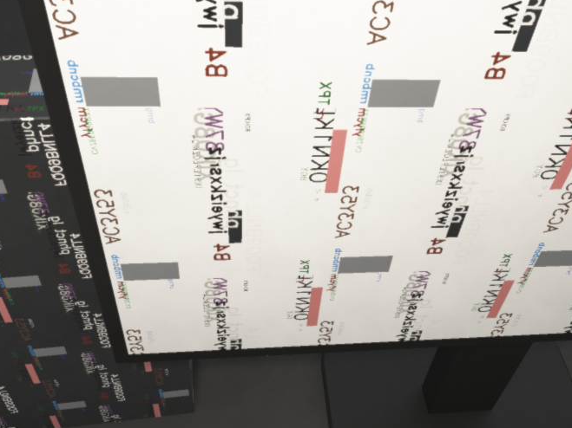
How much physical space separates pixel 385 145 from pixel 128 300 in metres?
0.17

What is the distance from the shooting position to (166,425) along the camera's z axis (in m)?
0.52

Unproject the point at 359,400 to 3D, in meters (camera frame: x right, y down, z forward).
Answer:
(0.061, 0.155, 0.530)

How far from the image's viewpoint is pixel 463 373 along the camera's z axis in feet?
1.57

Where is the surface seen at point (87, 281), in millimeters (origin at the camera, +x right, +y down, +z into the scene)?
(-117, 40, 386)

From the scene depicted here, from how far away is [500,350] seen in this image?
1.500ft

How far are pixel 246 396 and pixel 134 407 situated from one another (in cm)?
9.1

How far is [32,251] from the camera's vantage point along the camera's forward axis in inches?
14.22

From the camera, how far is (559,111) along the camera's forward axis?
0.28 m

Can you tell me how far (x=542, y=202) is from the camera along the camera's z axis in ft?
1.07

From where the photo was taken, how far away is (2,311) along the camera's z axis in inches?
15.59

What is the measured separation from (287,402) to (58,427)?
0.595 ft

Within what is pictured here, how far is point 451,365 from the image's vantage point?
0.47 m

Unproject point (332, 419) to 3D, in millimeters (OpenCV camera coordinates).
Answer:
(38, 167, 518)

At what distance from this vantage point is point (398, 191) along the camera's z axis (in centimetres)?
31.3

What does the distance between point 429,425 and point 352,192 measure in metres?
0.29

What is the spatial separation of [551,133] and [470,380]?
257 millimetres
